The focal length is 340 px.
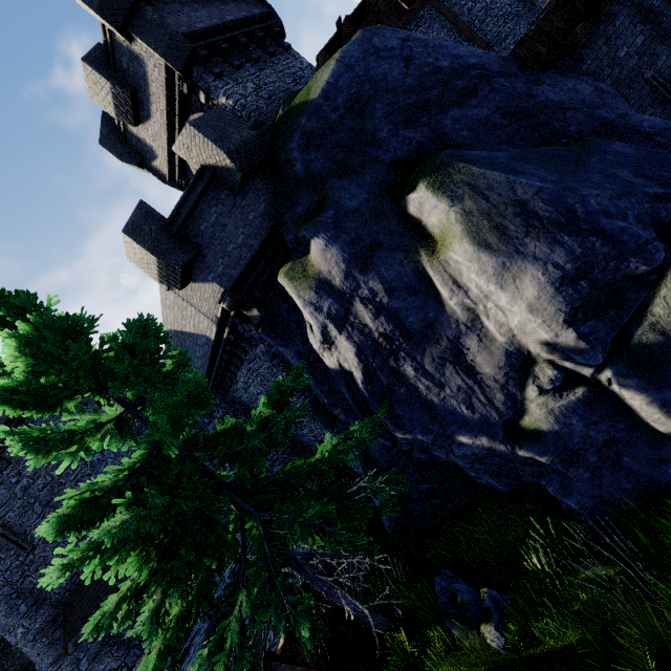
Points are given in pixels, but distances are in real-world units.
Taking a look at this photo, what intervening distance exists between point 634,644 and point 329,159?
9940 mm

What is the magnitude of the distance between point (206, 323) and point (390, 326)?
7.84 meters

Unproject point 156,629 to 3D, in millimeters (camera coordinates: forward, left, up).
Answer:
(4285, 2283, -3756)

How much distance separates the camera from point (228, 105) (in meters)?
11.0

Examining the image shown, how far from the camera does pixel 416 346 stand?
6.96 meters

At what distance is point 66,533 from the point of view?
4.97 metres

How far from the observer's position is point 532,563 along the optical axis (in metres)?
6.09

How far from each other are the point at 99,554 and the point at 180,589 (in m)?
1.26

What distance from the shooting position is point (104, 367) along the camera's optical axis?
6.12m

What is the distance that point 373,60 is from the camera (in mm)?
8617

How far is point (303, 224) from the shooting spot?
8.21m

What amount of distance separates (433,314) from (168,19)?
40.0 feet

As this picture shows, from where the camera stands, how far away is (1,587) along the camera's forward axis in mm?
17156

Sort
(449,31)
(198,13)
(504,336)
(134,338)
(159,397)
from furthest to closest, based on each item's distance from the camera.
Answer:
(449,31) > (198,13) > (504,336) > (134,338) > (159,397)

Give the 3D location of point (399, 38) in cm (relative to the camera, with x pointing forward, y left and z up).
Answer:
(877, -169, 777)

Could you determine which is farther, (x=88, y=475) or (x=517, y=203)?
(x=88, y=475)

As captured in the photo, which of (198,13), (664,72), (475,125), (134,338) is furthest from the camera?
(198,13)

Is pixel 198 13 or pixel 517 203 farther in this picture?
pixel 198 13

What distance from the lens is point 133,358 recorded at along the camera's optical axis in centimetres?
571

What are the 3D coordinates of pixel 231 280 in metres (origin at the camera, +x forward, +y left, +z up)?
(10.04, 3.12, 1.65)

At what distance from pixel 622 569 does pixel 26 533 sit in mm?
24551

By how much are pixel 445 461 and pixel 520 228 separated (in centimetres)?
541

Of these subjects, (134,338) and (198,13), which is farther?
(198,13)
